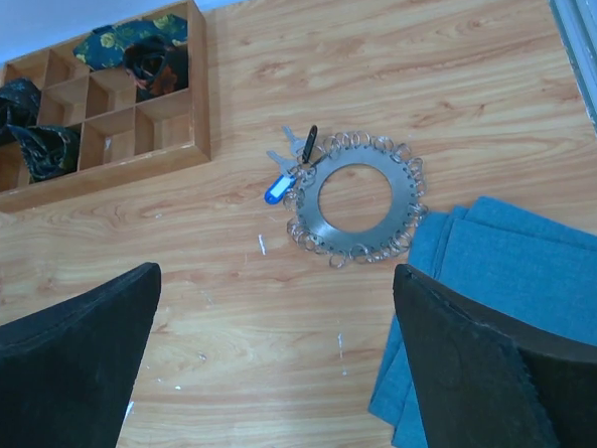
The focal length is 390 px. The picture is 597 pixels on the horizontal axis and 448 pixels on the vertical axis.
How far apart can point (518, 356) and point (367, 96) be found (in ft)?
1.555

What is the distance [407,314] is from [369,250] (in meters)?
0.301

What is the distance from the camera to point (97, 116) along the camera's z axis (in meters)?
0.544

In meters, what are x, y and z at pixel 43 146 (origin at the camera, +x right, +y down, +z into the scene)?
(-0.346, -0.105, 0.521)

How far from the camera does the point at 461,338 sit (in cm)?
9.2

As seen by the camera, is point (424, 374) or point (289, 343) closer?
point (424, 374)

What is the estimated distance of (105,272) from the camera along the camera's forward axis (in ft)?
1.692

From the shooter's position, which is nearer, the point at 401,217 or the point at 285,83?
the point at 401,217

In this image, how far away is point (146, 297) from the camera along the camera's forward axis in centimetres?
13.5

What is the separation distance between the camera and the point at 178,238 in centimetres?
50.2

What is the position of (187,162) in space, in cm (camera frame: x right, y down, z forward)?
(-14.9, -8.2, 52.3)

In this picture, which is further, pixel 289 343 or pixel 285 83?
pixel 285 83

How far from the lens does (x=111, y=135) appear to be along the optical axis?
583 millimetres

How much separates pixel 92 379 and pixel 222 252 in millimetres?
384

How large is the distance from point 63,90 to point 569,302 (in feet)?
2.355

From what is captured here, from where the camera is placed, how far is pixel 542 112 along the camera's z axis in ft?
1.444

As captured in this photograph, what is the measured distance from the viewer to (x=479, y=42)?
1.601 feet

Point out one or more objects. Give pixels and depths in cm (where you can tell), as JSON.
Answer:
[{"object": "keyring", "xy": [360, 241]}, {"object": "blue-headed key", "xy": [278, 190], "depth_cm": 48.4}]
